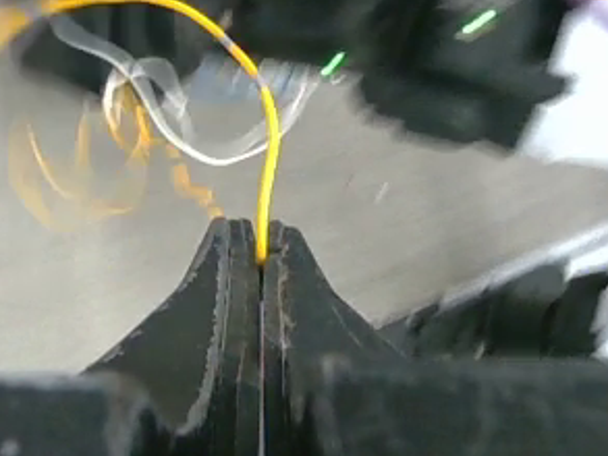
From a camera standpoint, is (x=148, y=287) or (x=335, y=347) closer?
(x=335, y=347)

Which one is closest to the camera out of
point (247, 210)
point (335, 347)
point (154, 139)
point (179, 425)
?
point (179, 425)

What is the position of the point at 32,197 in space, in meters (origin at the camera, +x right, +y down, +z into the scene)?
(-0.161, -0.018, 0.476)

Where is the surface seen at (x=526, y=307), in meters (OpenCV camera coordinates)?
(0.181, 0.064, 0.683)

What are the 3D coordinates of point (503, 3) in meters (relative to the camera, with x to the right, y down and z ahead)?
(0.081, -0.092, 0.326)

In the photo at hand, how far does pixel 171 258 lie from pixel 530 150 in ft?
0.867

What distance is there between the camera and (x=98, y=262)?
0.503 metres

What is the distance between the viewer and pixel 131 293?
0.517m

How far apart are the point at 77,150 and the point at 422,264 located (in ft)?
1.002

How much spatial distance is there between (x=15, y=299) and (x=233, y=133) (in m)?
0.183

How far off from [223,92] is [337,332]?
0.471 metres

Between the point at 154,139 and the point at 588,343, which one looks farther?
the point at 588,343

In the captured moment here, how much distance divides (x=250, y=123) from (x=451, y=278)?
233 millimetres

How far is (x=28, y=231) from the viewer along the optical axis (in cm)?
47.5

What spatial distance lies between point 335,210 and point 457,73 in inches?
11.80

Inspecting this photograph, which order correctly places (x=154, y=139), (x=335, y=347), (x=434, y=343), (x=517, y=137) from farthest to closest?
1. (x=434, y=343)
2. (x=154, y=139)
3. (x=517, y=137)
4. (x=335, y=347)

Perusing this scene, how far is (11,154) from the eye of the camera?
1.534 feet

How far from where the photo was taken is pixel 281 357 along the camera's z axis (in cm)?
8.5

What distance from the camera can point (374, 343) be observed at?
0.092 m

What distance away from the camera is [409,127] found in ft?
1.137

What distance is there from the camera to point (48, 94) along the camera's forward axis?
48.1 cm

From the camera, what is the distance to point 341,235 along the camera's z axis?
2.041 feet

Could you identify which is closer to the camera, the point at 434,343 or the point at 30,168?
the point at 30,168
